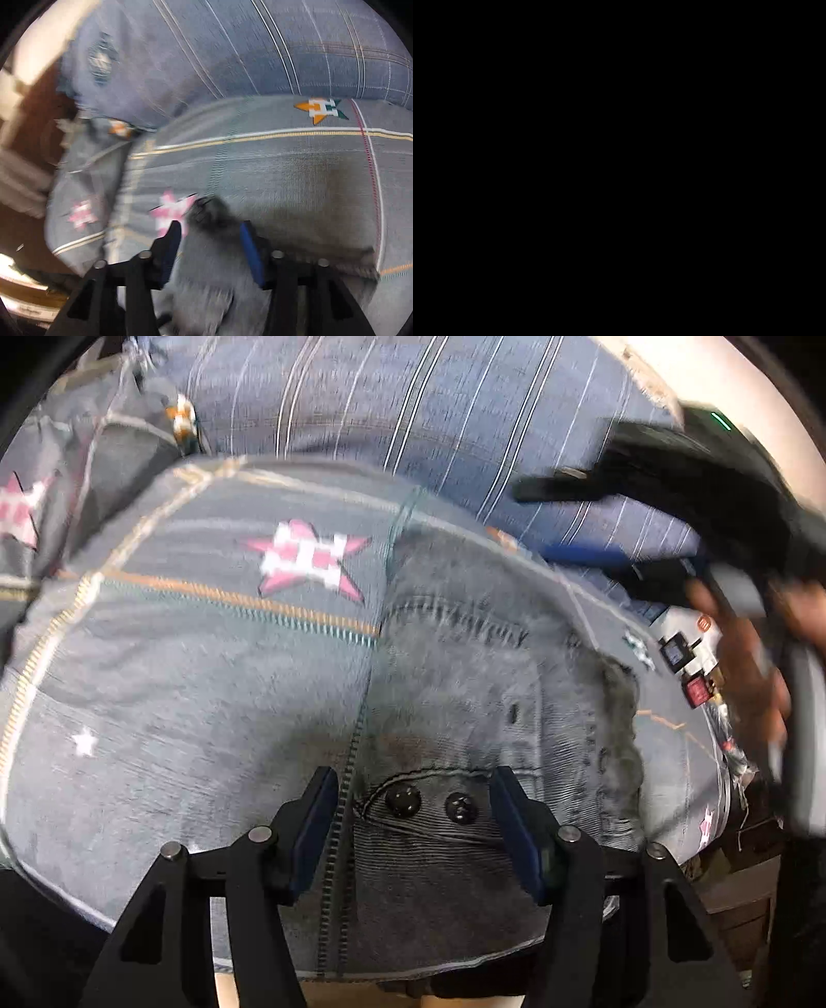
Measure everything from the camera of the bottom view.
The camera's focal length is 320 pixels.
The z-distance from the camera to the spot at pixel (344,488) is 0.310m.
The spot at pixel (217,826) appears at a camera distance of 0.112m.
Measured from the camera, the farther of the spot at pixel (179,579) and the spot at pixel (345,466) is the spot at pixel (345,466).
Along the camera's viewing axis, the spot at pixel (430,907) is 0.104m out.
